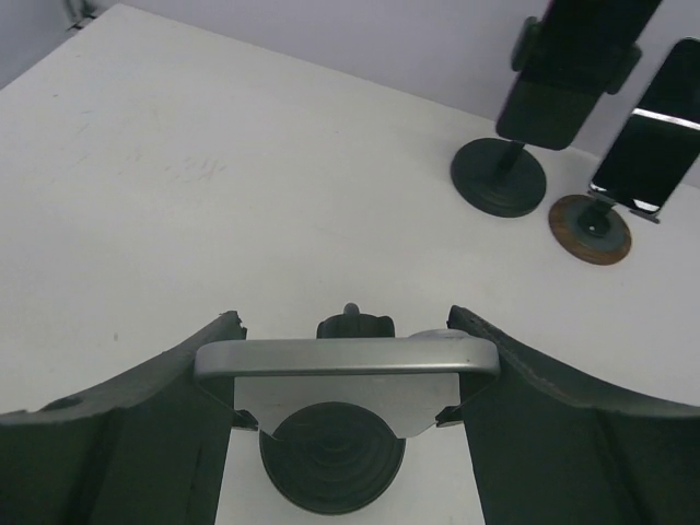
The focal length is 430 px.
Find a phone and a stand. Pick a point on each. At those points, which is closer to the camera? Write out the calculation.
Phone: at (584, 44), depth ≈ 31.8 cm
Stand: at (586, 226), depth ≈ 46.7 cm
Comparison: 31.8 < 46.7
Answer: phone
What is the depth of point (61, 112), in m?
0.477
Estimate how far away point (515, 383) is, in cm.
9.0
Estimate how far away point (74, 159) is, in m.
0.445
